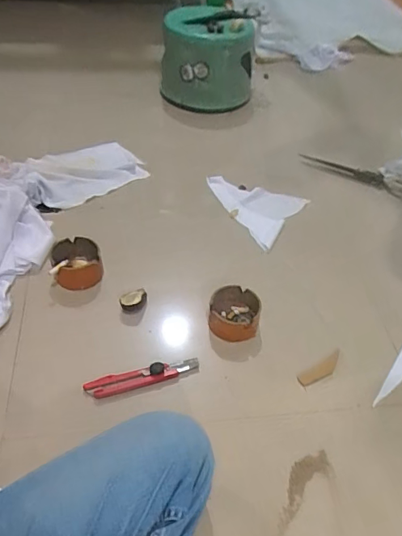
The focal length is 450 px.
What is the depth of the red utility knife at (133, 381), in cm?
66.2
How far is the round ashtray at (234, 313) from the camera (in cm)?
73.0
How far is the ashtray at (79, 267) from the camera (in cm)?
78.0
